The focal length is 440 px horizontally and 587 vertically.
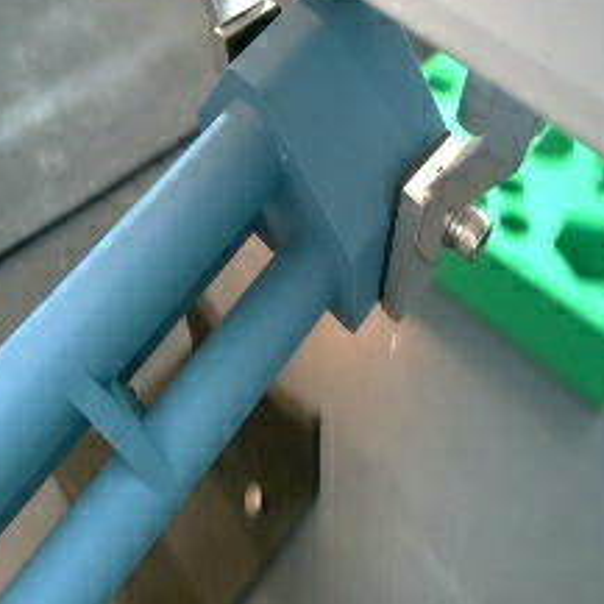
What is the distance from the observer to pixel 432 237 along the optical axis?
0.120 m

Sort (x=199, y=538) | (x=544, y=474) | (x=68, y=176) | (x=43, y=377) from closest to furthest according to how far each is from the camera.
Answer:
(x=43, y=377) < (x=199, y=538) < (x=544, y=474) < (x=68, y=176)

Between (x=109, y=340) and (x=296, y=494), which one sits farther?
(x=296, y=494)

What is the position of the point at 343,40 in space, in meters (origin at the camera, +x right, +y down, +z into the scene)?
(0.011, -0.053, 0.117)

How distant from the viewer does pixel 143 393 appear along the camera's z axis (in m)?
0.290

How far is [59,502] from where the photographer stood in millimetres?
263

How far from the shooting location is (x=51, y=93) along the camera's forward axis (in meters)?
0.380

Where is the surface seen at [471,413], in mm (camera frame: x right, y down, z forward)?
(113, 56, 288)

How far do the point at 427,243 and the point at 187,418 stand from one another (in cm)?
7.3

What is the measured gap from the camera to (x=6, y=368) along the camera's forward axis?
0.093m

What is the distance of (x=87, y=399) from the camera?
0.095 meters

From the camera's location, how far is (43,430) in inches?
3.69

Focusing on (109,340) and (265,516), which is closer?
(109,340)

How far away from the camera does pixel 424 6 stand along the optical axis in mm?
75

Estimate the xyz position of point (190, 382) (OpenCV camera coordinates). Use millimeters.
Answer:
(-29, 16, 114)

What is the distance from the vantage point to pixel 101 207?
1.291 ft

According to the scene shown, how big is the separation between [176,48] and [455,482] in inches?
15.43

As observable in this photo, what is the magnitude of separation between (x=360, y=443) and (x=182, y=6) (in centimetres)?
37.4

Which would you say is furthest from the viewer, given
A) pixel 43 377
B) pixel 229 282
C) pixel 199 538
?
pixel 229 282

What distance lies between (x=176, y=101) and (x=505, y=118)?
0.397 m

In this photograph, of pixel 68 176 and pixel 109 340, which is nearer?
pixel 109 340

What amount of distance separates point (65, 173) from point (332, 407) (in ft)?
0.926

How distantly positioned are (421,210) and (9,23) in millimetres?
415
